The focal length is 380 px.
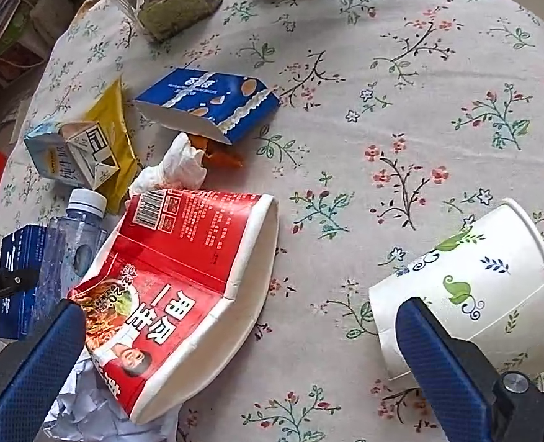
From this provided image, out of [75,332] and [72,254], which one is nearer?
[75,332]

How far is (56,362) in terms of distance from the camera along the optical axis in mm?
90

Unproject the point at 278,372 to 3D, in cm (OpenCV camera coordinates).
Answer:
(0.5, 8.8, 21.1)

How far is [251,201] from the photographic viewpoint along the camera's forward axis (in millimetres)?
220

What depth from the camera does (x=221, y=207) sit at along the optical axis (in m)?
0.22

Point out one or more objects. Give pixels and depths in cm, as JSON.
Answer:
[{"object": "blue carton", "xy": [17, 318], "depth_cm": 26.4}, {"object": "blue biscuit box", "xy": [211, 96], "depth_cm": 25.5}, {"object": "crushed red noodle cup", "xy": [180, 288], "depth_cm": 21.2}, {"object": "paper cup", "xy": [472, 288], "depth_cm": 13.9}]

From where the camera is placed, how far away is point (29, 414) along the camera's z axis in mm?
71

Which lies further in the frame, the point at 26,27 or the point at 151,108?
the point at 26,27

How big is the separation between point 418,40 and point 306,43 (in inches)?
3.44

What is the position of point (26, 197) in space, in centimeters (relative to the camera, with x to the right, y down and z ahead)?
(-28.2, -2.4, 37.7)

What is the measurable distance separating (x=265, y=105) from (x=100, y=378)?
8.09 inches

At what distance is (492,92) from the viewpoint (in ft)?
0.67

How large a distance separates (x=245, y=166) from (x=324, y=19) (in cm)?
13.5

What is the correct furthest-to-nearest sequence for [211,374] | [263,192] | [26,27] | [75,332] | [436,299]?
[26,27], [263,192], [211,374], [436,299], [75,332]

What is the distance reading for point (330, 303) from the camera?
21.3 cm

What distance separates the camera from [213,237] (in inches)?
8.49

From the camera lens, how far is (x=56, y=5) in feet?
3.23

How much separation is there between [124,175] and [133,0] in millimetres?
170
